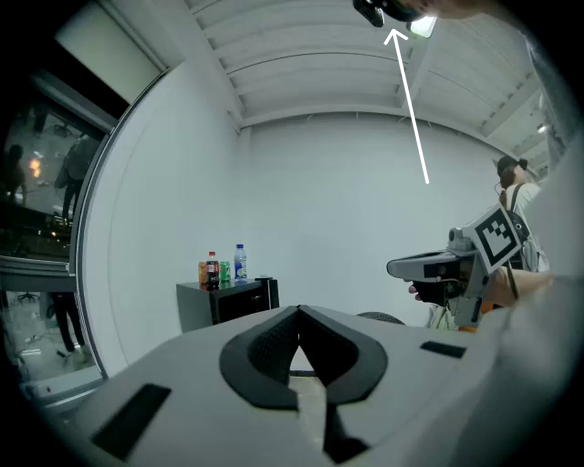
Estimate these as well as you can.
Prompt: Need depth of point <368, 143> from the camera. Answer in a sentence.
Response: The depth is 1196 mm.

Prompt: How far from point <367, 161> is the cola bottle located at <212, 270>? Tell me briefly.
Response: Estimated: 1528 mm.

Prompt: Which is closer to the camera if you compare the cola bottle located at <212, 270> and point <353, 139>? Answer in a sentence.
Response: The cola bottle located at <212, 270> is closer.

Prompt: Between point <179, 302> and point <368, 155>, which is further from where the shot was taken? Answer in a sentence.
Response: Point <368, 155> is further.

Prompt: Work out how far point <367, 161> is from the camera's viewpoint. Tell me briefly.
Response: 1175 mm.

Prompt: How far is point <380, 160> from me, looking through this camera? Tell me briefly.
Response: Looks like 1153 mm.

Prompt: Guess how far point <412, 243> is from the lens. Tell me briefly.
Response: Estimated at 1009 mm.

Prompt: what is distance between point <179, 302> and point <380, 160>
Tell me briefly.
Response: Close to 1944 mm.

